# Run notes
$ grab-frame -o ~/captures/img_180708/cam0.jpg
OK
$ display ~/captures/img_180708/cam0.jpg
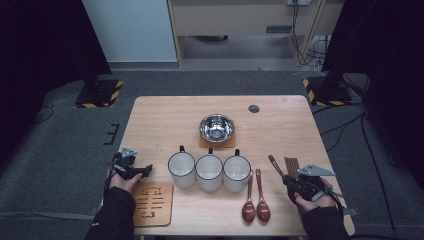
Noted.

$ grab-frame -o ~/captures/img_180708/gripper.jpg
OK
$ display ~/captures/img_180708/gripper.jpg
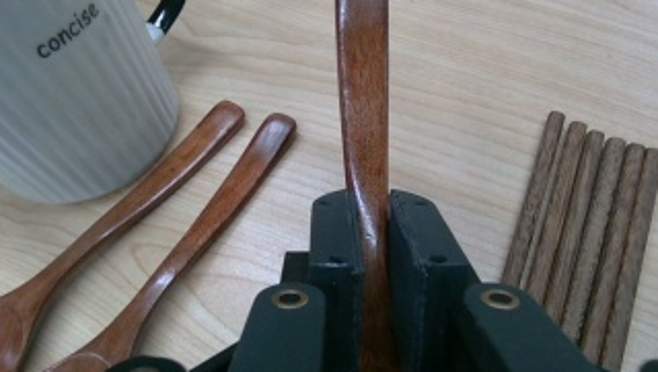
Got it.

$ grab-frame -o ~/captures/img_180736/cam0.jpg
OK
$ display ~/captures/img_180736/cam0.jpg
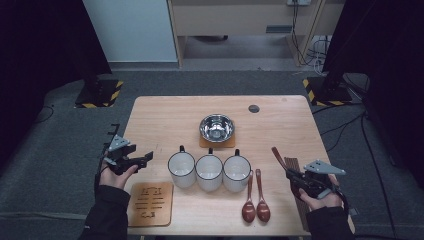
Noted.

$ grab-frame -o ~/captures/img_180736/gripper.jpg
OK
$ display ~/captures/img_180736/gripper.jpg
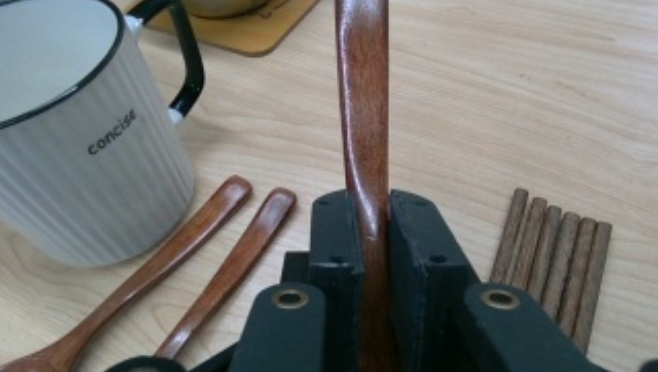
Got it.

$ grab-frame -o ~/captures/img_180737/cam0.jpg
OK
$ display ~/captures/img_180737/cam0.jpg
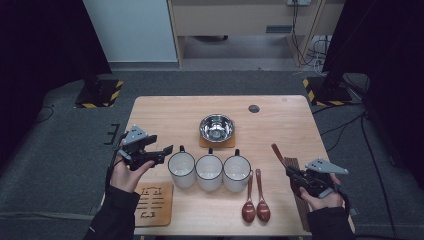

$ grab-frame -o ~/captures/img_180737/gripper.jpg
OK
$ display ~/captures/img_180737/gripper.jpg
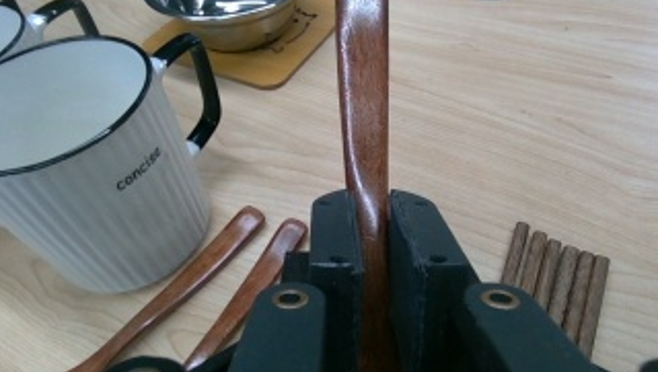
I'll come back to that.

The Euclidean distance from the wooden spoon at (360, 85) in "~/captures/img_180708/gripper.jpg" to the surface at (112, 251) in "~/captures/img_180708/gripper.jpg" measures 5.1 inches.
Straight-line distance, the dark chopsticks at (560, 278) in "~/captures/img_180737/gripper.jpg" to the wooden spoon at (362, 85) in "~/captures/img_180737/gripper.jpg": 6.3 inches.
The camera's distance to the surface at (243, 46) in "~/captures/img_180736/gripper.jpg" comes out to 12.4 inches.
